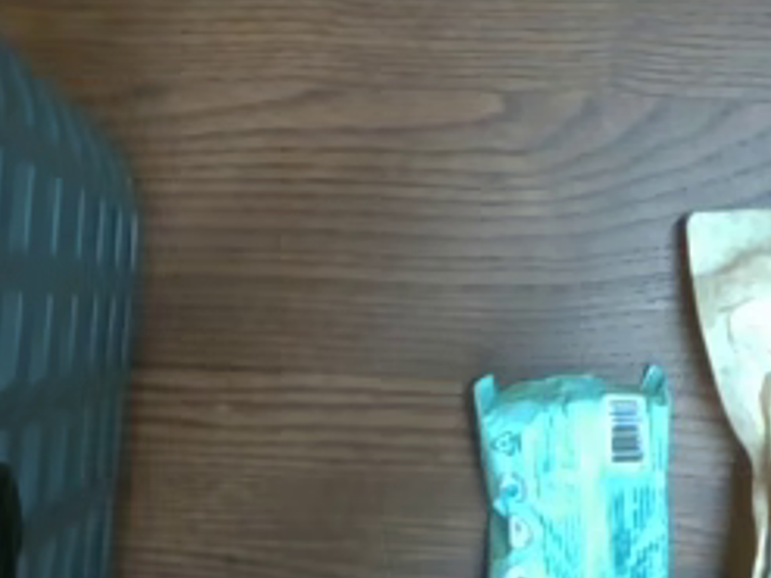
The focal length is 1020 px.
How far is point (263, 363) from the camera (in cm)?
42.2
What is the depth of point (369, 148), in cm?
43.8
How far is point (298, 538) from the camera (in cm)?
41.0
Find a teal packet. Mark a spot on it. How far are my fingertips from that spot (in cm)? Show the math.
Where the fingertips would meet: pixel (475, 504), depth ≈ 9.5 cm
Teal packet: pixel (575, 432), depth ≈ 39.6 cm
Ahead = object depth - fingertip depth = 39.6 - 9.5 = 30.1 cm
Right of the fingertips ≈ 3.6 cm
Down from the fingertips ≈ 7.8 cm
Distance = √(ahead² + right² + down²) = √(30.1² + 3.6² + 7.8²) = 31.3 cm
